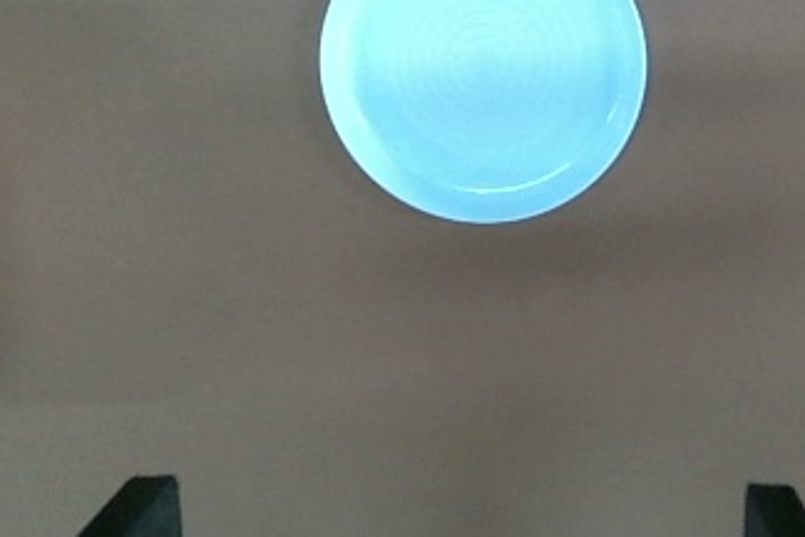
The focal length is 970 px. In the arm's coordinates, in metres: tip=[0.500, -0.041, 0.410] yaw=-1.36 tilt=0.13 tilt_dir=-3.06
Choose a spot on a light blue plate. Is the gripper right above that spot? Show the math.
Light blue plate: at (483, 41)
Spot straight below the gripper: (521, 90)
Gap right in the image ≈ -0.021 m
Gap up in the image ≈ 0.029 m
Image right, in the arm's axes = (cos(yaw), sin(yaw)) = (cos(-1.36), sin(-1.36)) = (0.209, -0.978)
Image up, in the arm's axes = (-sin(yaw), cos(yaw)) = (0.978, 0.209)
Move = gap right × image right + gap up × image up = -0.021 × (0.209, -0.978) + 0.029 × (0.978, 0.209) = (0.024, 0.027) m
Goal = tip + move = (0.500, -0.041) + (0.024, 0.027) = (0.524, -0.014) m
Length of the move = √(0.024² + 0.027²) = 0.036 m
Lined up (within 0.02 m)? 0.036 ≥ 0.02, so no
